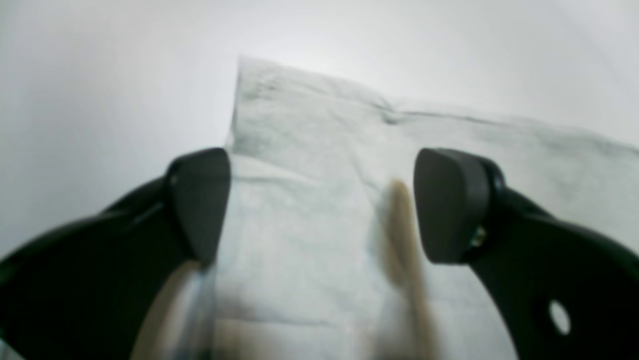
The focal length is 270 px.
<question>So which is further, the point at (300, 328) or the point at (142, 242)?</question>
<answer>the point at (300, 328)</answer>
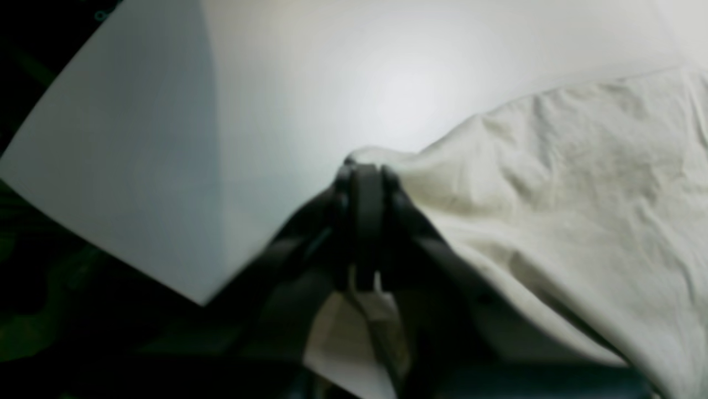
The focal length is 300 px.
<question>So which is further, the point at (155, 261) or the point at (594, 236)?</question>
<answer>the point at (594, 236)</answer>
